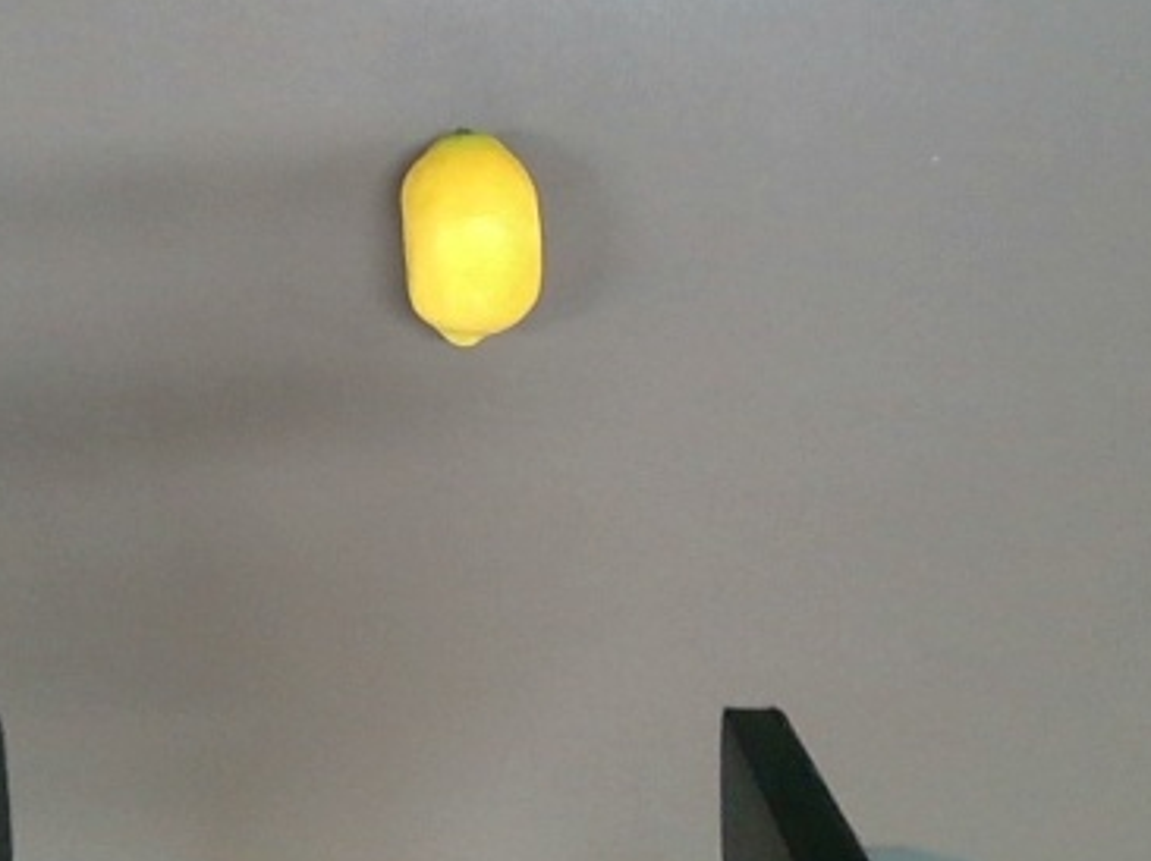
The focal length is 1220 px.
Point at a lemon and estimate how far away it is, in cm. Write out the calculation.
Pixel: (473, 237)
Edge pixels: (464, 132), (480, 342)
Size in the image = √((480 - 464)² + (342 - 132)²) = 211 px
Actual size ≈ 8.8 cm
Distance = focal length × actual size / size in the image = 1220 × 8.8 / 211 = 50.9 cm
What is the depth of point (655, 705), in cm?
59.9
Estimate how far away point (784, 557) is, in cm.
58.0
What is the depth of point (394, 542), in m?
0.58
